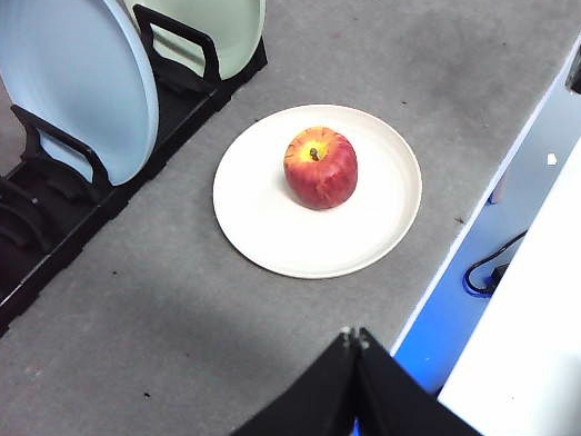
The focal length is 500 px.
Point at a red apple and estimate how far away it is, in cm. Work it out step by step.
Location: (321, 168)
Edge pixels: (320, 126), (320, 209)
Apparent span = 209 - 126 = 83 px
Actual span ≈ 7.8 cm
Depth = focal length × actual span / apparent span = 500 × 7.8 / 83 = 47.0 cm
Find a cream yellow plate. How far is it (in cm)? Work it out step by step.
Location: (259, 226)
Edge pixels: (213, 191), (421, 191)
Apparent span = 421 - 213 = 208 px
Actual span ≈ 20.7 cm
Depth = focal length × actual span / apparent span = 500 × 20.7 / 208 = 49.8 cm
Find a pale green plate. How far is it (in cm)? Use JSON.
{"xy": [203, 9], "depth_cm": 54.0}
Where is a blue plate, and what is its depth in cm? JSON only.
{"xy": [69, 69], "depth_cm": 47.4}
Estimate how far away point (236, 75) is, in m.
0.56
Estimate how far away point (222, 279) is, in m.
0.47
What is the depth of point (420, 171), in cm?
52.2
